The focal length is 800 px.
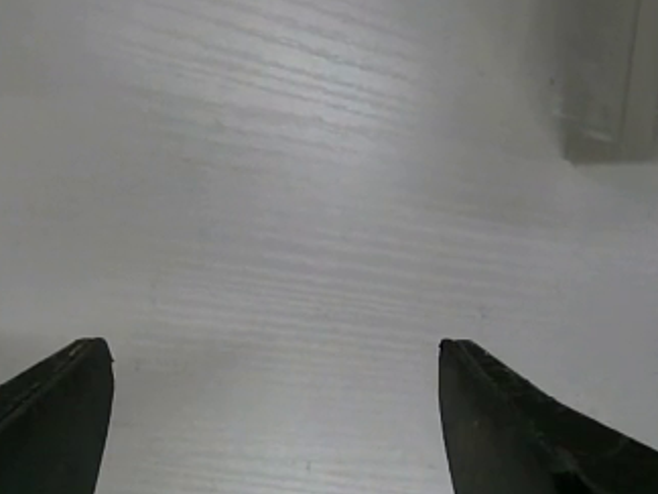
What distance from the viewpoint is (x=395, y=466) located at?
227 millimetres

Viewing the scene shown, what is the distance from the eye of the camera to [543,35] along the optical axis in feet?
0.755

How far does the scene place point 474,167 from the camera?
227 millimetres

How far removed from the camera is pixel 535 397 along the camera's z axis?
0.109m

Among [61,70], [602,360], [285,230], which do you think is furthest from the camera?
[602,360]

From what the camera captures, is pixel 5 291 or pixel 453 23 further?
pixel 453 23

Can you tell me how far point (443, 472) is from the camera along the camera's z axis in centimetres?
23.3

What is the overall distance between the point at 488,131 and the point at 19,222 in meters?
0.128

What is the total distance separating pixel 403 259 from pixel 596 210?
0.064 meters

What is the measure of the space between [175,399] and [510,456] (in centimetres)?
12.6

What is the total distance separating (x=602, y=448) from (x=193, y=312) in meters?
0.132

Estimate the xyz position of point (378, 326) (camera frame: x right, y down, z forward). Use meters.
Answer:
(0.014, 0.022, 0.222)

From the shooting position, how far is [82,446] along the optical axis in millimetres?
129

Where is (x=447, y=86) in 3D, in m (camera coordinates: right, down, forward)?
(0.033, -0.044, 0.222)

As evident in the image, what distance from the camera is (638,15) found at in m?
0.239

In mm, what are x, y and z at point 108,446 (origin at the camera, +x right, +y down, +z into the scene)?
(-57, 51, 200)

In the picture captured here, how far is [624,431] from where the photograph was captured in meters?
0.253

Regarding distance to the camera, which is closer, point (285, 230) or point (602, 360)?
point (285, 230)

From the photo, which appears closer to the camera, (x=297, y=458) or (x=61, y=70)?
(x=61, y=70)

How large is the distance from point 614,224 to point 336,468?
111mm

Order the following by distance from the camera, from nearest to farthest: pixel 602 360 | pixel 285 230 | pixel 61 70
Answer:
1. pixel 61 70
2. pixel 285 230
3. pixel 602 360

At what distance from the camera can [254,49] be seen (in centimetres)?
20.4

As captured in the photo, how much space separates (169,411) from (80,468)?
7.7cm
